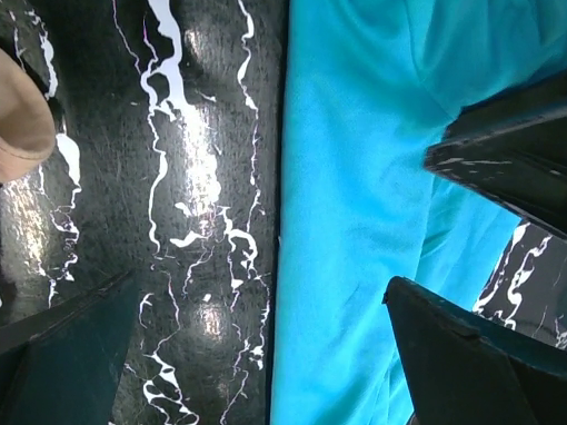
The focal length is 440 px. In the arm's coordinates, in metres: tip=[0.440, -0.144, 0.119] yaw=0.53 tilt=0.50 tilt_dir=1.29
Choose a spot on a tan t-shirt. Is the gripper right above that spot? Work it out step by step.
Tan t-shirt: pixel (7, 100)
Where the gripper would land: (194, 169)
Offset right in the image ~ -0.077 m
Offset up in the image ~ 0.046 m
Image right, in the arm's axes = (cos(yaw), sin(yaw)) = (cos(0.53), sin(0.53)) = (0.863, 0.506)
Image up, in the arm's axes = (-sin(yaw), cos(yaw)) = (-0.506, 0.863)
Move = offset right * image right + offset up * image up = -0.077 * (0.863, 0.506) + 0.046 * (-0.506, 0.863) = (-0.090, 0.001) m
New position = tip + move = (0.440, -0.144) + (-0.090, 0.001) = (0.350, -0.143) m
Length of the move = sqrt((-0.090)**2 + 0.001**2) = 0.090 m
Lined up (within 0.02 m)? 0.090 >= 0.02, so no
